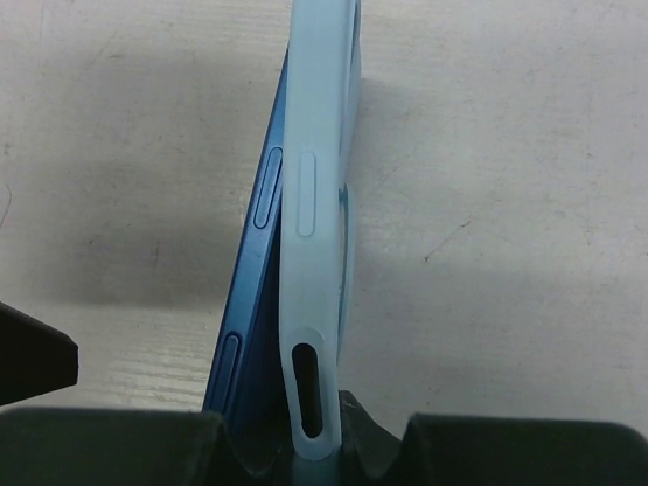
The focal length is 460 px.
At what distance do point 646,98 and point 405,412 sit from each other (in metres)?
0.132

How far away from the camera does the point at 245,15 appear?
0.536ft

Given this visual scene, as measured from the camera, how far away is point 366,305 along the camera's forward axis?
6.28 inches

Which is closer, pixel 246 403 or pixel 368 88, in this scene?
pixel 246 403

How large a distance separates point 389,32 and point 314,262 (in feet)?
0.353

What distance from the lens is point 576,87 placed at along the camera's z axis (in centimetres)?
15.4

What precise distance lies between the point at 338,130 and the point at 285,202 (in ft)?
0.057

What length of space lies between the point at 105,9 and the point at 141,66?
2.6 cm

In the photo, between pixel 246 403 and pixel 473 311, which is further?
pixel 473 311

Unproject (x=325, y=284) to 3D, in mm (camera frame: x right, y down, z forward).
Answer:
(0, 8, 88)

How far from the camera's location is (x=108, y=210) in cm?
16.8

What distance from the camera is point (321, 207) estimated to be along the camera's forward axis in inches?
3.46

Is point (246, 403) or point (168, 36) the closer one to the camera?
point (246, 403)

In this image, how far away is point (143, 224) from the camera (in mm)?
166

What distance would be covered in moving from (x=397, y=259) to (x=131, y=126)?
10.8 cm

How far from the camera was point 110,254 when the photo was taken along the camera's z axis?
0.549ft

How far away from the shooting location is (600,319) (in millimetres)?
153

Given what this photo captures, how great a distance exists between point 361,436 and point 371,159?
0.098m

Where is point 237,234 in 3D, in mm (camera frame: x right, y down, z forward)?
(-31, -3, 163)

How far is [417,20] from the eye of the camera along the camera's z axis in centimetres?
15.8

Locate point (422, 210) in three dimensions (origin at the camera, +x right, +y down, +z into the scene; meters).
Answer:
(0.034, -0.011, 0.158)
